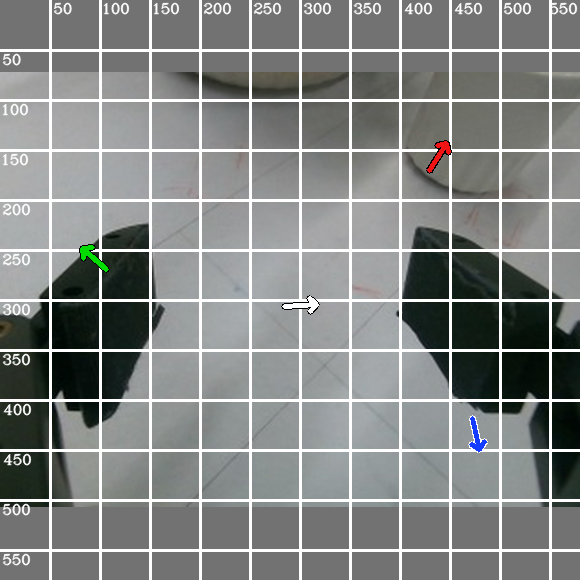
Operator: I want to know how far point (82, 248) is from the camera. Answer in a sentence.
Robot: Seen from the camera, point (82, 248) lies at a depth of 17.2 centimeters.
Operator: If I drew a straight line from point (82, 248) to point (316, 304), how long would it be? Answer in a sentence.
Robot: Point (316, 304) lies at a distance from point (82, 248) of about 10.9 centimeters.
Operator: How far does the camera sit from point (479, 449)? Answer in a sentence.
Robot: The distance between the lens and point (479, 449) is 15.1 centimeters.
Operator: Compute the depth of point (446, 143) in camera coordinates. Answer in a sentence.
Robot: Point (446, 143) lies at roughly 19.9 centimeters from the camera.
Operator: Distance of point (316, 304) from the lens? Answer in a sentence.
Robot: Seen from the camera, point (316, 304) lies at a depth of 17.5 centimeters.
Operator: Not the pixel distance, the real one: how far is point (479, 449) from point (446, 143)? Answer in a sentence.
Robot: As the crow flies, point (479, 449) to point (446, 143) is 13.9 centimeters.
